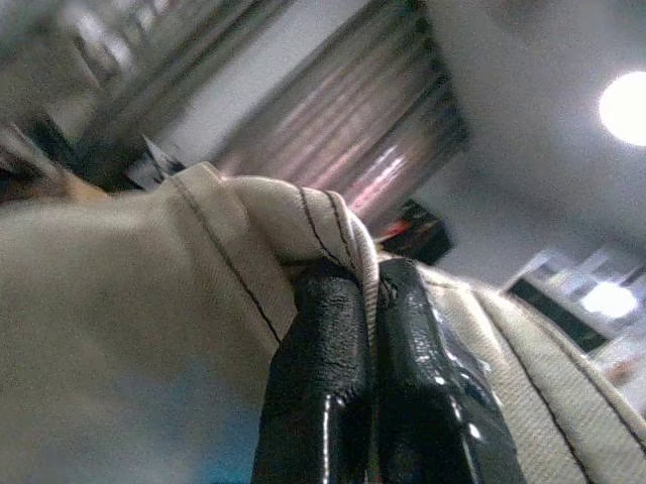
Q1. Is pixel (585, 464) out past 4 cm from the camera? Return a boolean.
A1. True

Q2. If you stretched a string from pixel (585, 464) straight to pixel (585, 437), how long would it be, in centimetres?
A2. 0.5

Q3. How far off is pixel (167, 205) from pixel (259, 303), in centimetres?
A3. 3.6

